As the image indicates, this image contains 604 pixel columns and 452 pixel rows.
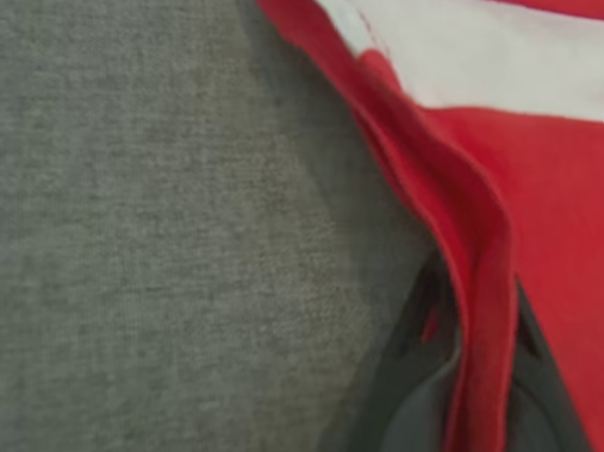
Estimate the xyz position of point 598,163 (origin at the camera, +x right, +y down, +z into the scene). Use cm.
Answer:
(6.9, -1.5, 12.5)

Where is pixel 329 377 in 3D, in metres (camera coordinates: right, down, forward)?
(0.005, 0.025, 0.096)

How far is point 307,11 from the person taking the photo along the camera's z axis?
12.3cm

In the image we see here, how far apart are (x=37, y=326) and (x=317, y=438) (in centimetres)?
4.4

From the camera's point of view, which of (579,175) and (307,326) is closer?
(307,326)

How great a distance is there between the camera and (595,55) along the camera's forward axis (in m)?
0.140

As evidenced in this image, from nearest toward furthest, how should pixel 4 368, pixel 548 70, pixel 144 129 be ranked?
pixel 4 368 → pixel 144 129 → pixel 548 70

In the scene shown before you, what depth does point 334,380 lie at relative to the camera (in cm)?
9.6

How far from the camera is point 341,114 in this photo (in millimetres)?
121

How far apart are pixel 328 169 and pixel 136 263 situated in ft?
0.124

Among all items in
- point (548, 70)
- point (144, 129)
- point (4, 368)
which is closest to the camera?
point (4, 368)

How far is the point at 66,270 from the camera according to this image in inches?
3.83

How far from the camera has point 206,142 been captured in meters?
0.111

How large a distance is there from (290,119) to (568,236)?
6.3 cm

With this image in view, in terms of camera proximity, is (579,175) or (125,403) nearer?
(125,403)

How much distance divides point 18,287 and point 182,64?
1.94 inches

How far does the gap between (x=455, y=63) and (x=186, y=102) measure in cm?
6.0

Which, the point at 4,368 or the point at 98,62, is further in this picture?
the point at 98,62

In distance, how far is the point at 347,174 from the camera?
0.375ft

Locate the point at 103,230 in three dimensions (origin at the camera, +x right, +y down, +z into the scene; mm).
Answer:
(-30, 1, 101)

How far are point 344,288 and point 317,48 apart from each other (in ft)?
0.164

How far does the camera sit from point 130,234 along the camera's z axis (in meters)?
0.101

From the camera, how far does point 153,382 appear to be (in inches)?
3.62
